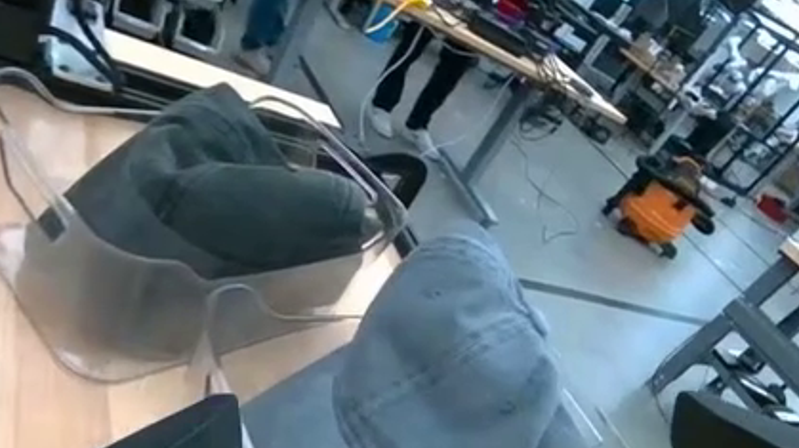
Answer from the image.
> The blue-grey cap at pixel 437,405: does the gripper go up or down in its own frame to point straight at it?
Down.
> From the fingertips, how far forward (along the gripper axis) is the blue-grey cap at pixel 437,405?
6.7 in.
